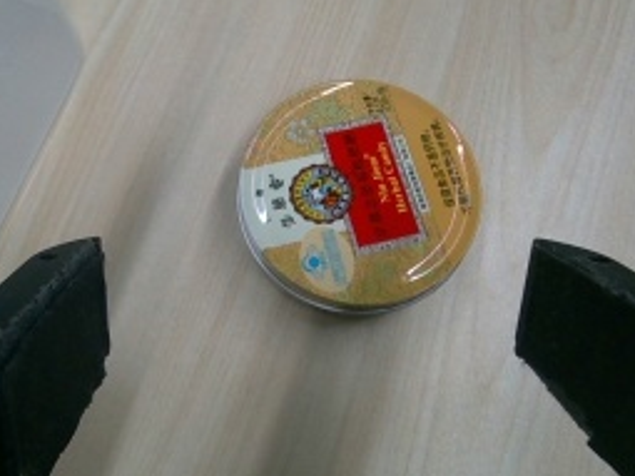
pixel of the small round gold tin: x=362, y=195
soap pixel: not in view
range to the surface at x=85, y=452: 6 inches
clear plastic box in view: no
